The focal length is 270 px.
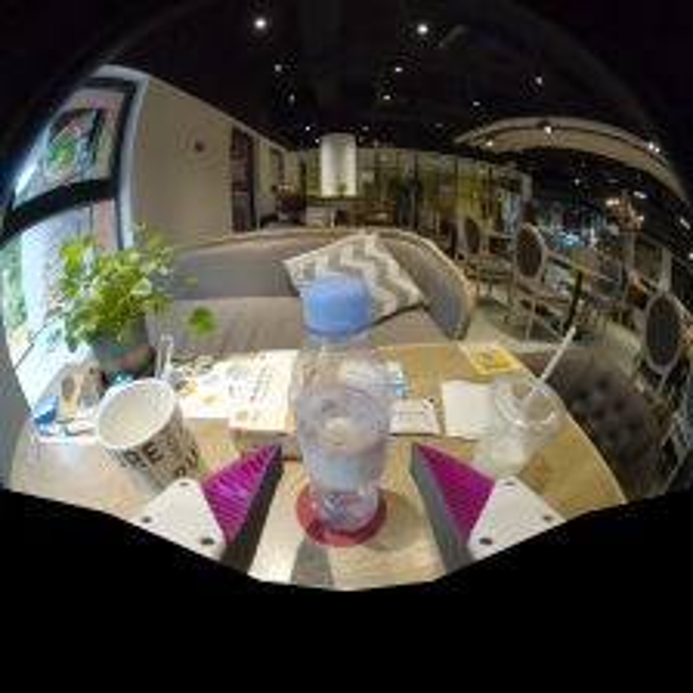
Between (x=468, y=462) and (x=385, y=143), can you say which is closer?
(x=468, y=462)

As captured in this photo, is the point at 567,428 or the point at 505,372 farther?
the point at 505,372

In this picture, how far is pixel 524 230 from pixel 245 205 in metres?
3.819

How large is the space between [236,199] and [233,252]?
2.764 metres

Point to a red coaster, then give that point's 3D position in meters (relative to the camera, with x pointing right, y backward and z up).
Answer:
[341,536], at (-0.006, -0.206, -0.179)

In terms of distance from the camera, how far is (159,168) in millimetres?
1307

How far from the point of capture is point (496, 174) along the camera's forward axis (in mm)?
4826

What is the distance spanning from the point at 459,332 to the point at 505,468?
82.2 centimetres

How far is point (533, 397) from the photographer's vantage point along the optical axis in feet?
0.720

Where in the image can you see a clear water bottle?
[341,409]

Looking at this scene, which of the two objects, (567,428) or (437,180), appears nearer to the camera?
(567,428)

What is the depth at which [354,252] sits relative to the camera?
1.156m

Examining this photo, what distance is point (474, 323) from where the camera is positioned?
2377 millimetres

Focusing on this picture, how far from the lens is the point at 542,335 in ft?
7.152

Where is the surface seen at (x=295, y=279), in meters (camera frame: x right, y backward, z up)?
(-0.243, -1.205, 0.299)

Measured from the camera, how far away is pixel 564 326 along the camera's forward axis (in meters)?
2.156

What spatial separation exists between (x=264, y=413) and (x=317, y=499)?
0.126 m

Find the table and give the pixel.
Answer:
(573, 465)

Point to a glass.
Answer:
(521,422)

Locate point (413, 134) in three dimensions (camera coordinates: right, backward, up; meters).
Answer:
(1.363, -4.244, 4.427)

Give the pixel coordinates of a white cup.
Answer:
[146, 428]

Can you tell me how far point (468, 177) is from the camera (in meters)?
4.991
